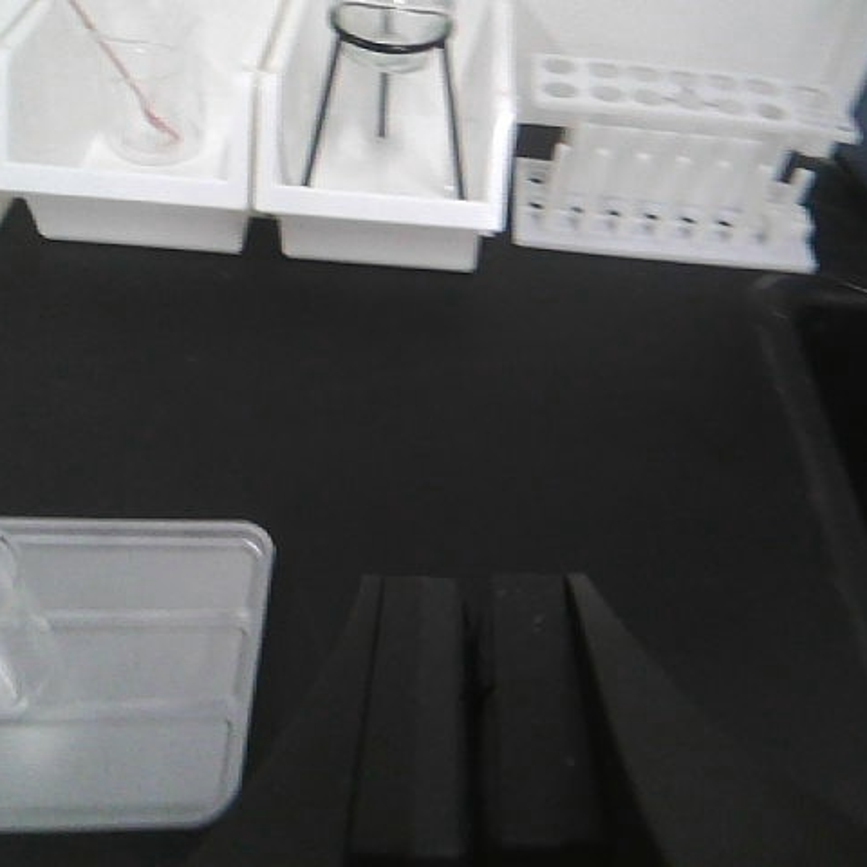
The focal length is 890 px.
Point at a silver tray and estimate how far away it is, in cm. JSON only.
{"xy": [167, 725], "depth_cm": 37.9}
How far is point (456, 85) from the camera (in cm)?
65.4
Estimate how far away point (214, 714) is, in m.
0.383
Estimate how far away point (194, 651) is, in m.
0.401
